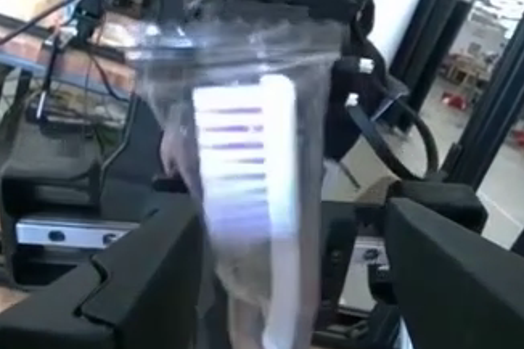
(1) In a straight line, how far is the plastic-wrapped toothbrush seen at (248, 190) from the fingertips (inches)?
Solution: 0.6 inches
